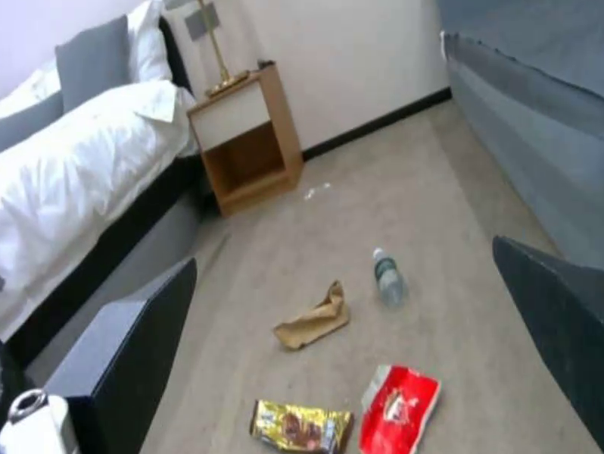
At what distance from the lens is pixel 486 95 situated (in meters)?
0.972

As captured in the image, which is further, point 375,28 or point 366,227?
point 375,28

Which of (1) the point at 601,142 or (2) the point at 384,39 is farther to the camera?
(2) the point at 384,39

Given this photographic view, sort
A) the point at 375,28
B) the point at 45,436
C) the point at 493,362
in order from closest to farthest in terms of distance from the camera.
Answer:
the point at 45,436 < the point at 493,362 < the point at 375,28

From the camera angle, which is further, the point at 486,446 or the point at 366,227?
the point at 366,227

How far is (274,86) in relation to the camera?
184.6 cm

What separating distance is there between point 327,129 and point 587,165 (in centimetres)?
158.2

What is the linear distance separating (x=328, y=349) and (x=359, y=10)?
55.85 inches

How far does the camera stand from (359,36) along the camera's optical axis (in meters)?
1.849

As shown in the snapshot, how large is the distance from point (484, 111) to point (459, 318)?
21.28 inches

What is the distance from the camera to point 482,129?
1.150m

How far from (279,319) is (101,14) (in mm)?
1718

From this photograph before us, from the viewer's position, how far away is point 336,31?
1.862 metres

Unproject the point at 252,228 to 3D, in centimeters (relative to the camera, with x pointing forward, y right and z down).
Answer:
(164.0, -21.4, 0.4)

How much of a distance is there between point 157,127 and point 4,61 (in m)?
1.305

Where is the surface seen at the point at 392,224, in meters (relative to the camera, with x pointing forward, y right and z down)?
(1.149, 0.282, -0.006)

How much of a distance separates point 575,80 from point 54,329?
124.6cm

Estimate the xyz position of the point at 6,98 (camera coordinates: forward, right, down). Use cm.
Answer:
(205.2, -159.5, -52.0)

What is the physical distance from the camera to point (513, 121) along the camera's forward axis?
0.787m

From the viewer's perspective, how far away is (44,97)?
1972 millimetres

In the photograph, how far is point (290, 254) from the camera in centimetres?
129.2

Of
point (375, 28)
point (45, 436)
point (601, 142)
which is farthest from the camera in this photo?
point (375, 28)

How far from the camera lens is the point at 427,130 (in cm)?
165.1
